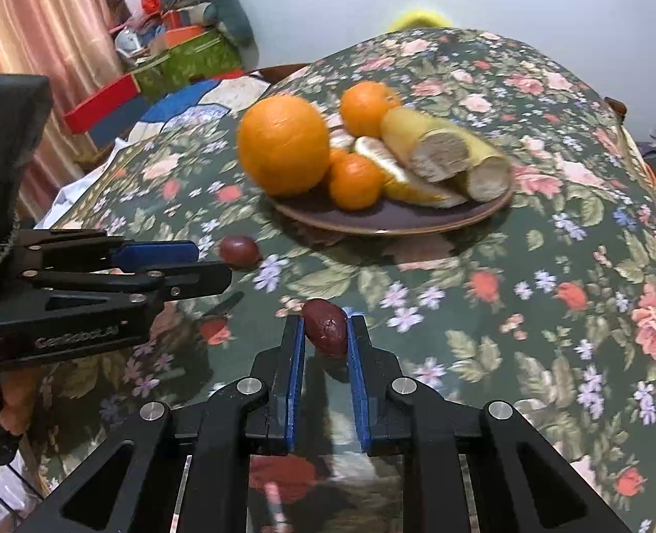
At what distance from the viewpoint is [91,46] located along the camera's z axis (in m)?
1.00

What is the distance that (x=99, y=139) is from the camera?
0.79m

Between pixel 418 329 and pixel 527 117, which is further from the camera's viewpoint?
pixel 527 117

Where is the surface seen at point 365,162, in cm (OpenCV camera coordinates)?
(2.4, -6.5, 19.0)

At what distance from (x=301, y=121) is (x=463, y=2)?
1.32 meters

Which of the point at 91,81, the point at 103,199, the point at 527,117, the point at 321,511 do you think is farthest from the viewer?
the point at 91,81

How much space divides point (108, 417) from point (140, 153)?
0.39 m

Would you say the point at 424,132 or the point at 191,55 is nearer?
the point at 424,132

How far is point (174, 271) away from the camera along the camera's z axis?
14.2 cm

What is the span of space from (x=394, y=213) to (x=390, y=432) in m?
0.15

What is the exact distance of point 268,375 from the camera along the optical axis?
8.6cm

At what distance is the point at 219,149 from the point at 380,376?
11.32 inches

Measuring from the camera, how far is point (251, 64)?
1471mm

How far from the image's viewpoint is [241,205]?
238 mm

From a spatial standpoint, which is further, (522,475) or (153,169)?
(153,169)

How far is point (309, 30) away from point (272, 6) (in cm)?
24.1

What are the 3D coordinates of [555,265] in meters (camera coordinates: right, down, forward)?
(0.141, 0.002, 0.159)

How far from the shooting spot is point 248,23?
1.23 metres

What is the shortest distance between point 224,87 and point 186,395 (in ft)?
3.32

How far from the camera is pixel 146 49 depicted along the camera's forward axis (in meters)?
1.15

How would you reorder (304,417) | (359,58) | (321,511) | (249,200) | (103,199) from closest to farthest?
(321,511), (304,417), (249,200), (103,199), (359,58)

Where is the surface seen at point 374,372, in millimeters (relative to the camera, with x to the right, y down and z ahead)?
(14, 31, 89)

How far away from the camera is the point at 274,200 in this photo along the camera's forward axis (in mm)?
201
